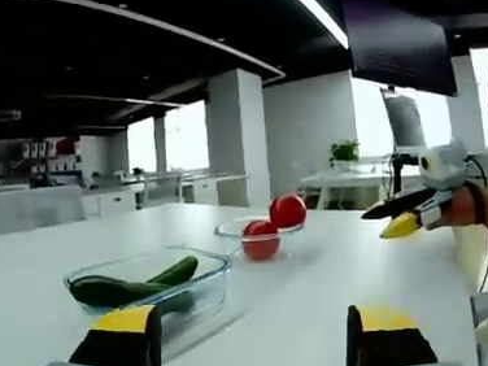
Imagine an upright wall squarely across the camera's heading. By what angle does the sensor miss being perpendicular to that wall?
86°
